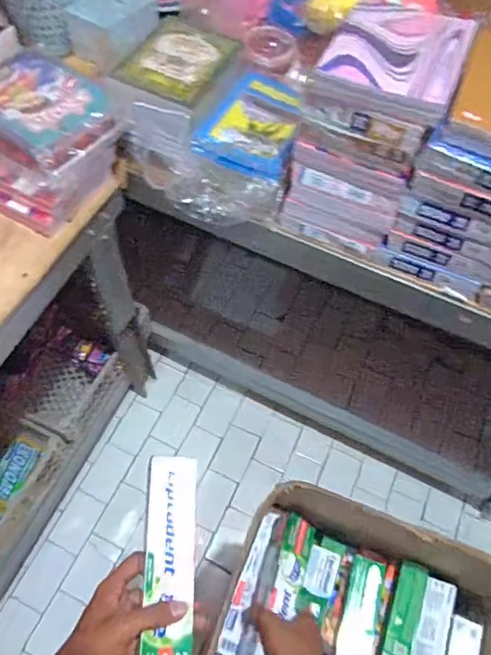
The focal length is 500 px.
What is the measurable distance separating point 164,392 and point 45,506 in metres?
0.450

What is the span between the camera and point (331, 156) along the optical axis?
70.1 centimetres

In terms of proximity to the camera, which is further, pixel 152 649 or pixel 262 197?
pixel 262 197

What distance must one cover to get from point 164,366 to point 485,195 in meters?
1.072

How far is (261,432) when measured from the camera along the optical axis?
1.453 m

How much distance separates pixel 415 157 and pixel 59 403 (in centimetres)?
108.6

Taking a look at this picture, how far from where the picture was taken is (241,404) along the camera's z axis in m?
1.491

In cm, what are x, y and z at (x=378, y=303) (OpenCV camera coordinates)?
(40.8, -7.4, 155.3)

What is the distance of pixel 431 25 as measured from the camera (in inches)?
27.25

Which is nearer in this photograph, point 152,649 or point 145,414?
point 152,649

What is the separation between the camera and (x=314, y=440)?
1.444 metres

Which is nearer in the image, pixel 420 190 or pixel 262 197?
pixel 420 190

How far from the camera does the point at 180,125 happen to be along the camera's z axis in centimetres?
76.2

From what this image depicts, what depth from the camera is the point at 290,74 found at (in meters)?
0.896

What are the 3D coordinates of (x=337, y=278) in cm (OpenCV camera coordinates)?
(28.8, -15.3, 158.1)

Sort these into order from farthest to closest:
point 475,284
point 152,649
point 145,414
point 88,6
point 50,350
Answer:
1. point 145,414
2. point 50,350
3. point 88,6
4. point 475,284
5. point 152,649

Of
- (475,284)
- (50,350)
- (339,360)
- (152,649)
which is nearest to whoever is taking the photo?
(152,649)

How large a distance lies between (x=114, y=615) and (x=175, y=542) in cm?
8.0

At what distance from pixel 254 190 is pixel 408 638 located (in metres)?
0.684

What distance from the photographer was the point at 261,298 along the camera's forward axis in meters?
1.670

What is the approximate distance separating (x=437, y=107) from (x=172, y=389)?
3.589 feet

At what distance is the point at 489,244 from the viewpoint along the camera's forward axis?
68.9cm

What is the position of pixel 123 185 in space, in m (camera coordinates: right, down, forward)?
(-0.216, -0.251, 0.872)
